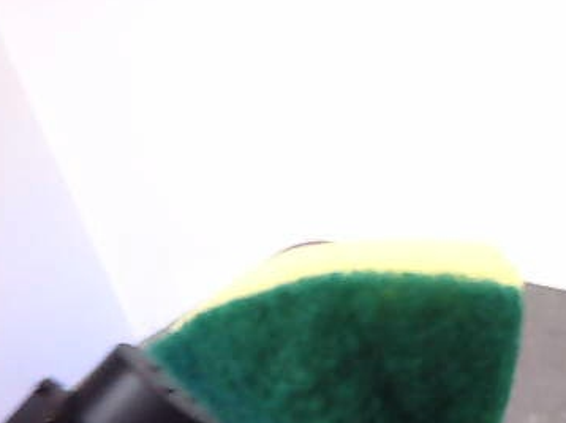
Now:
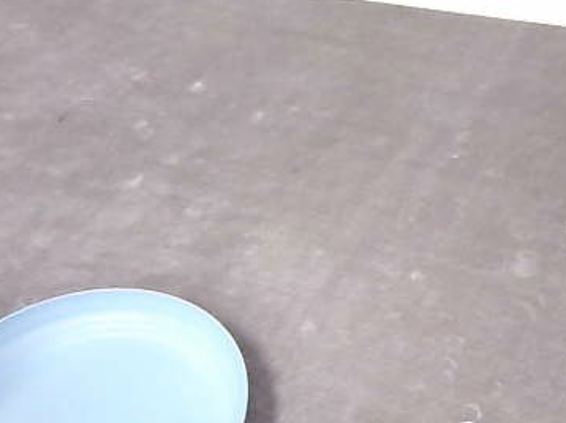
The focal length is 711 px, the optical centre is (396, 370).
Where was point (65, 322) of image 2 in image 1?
out of view
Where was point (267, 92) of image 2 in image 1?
[542, 396]
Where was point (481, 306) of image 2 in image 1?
out of view
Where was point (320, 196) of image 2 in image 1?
out of view
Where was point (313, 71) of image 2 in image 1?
out of view
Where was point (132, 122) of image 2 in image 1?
hidden
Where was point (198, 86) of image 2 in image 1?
hidden
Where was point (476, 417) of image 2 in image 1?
out of view
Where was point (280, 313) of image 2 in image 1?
out of view
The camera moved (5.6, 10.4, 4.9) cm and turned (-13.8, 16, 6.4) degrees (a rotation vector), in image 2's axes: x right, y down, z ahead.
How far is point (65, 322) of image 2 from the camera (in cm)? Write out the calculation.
In image 1: out of view, so can't triangulate
Depth ≈ 46.9 cm
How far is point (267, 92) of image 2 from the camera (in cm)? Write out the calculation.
In image 1: (542, 396)
Lens distortion: small
Without the rotation = (542, 396) rotated by (13.8, -16, -6.4) degrees = (334, 218)
Parallax in y = 218 - 92 = 126 px
Pixels from centre = 218 - 370 = -152 px
Depth = (focal length * move down - pixels from centre * move ahead) / parallax = (711 * 10.4 - (-152) * 4.9) / 126 = (7394.4 - (-744.8)) / 126 = 8139.2 / 126 = 64.6 cm
